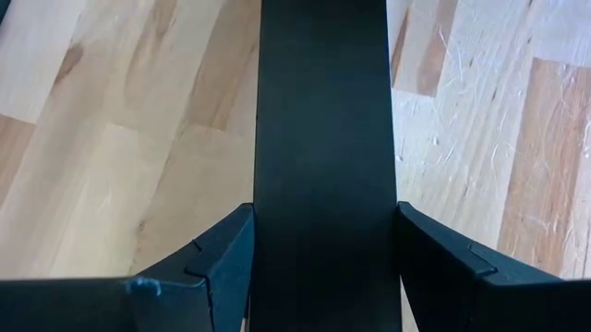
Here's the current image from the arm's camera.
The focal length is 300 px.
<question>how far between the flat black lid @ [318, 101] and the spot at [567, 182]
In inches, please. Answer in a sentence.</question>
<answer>Between the flat black lid @ [318, 101] and the spot at [567, 182], the distance is 5.1 inches.</answer>
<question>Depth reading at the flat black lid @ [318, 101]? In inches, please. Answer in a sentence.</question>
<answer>The flat black lid @ [318, 101] appears at a camera distance of 4.3 inches.</answer>
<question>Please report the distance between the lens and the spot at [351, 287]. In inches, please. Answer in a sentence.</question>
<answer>The z-distance from the camera to the spot at [351, 287] is 3.6 inches.</answer>
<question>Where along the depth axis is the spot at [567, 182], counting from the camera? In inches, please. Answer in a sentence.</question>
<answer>The z-distance from the camera to the spot at [567, 182] is 5.6 inches.</answer>
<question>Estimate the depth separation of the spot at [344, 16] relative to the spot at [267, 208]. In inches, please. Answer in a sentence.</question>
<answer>The spot at [344, 16] is more remote from the camera than the spot at [267, 208] by 0.8 inches.</answer>
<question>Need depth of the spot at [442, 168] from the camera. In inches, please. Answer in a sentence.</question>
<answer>Looking through the camera, the spot at [442, 168] is about 5.9 inches away.</answer>
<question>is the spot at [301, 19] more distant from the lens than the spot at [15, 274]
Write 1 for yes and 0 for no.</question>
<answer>0</answer>
